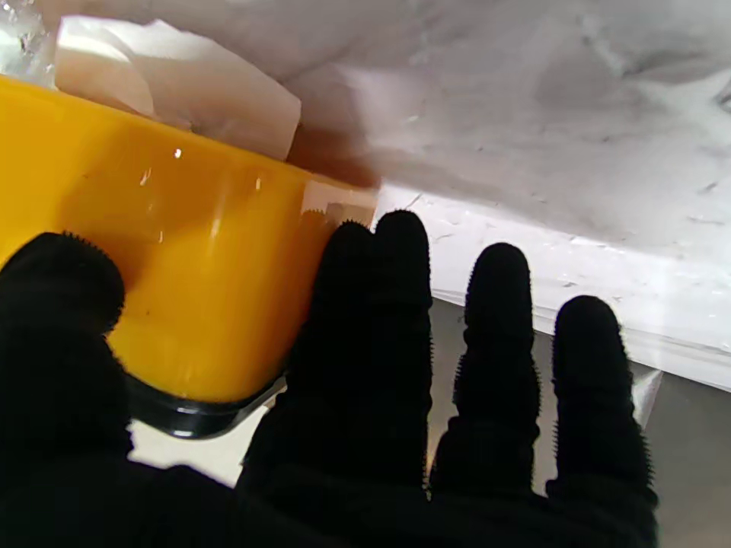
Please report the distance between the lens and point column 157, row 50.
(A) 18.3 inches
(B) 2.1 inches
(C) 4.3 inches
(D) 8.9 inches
C
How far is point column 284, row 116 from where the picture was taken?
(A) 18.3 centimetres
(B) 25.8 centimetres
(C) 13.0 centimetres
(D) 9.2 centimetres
C
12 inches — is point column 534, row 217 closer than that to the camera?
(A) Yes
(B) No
A
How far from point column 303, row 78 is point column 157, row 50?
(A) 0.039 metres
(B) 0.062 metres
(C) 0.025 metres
A
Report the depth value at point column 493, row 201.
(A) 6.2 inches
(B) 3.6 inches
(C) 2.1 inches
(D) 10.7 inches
A
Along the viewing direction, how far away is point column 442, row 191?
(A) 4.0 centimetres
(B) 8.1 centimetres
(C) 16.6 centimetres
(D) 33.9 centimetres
C
